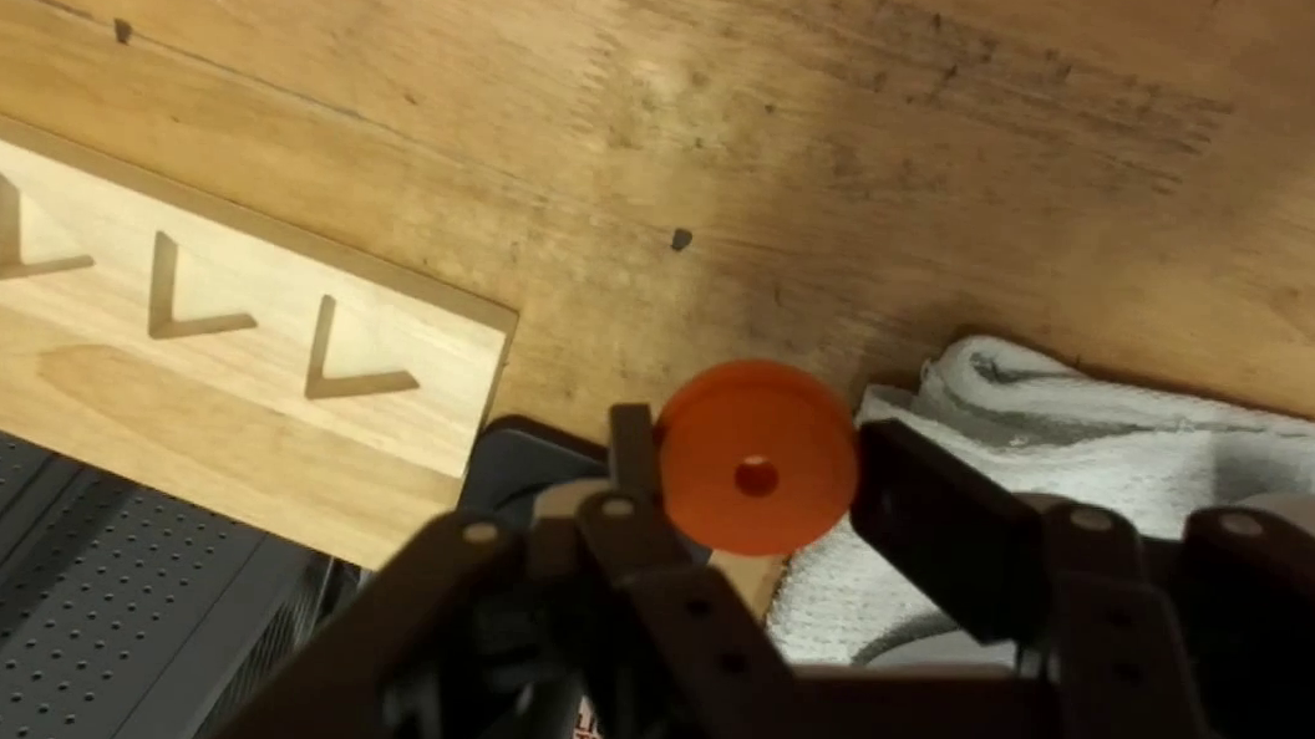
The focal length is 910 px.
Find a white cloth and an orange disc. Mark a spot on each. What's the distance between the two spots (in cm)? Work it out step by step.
White cloth: at (1054, 436), depth ≈ 22.4 cm
Orange disc: at (755, 416), depth ≈ 15.3 cm
Difference across the image ≈ 8.6 cm
Depth difference = 22.4 - 15.3 = 7.1 cm
Distance = √(difference across the image² + depth difference²) = √(8.6² + 7.1²) = 11.2 cm
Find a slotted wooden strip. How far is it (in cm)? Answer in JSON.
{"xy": [117, 249], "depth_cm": 25.1}
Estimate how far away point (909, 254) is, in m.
0.22
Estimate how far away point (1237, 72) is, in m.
0.19
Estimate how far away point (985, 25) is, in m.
0.20
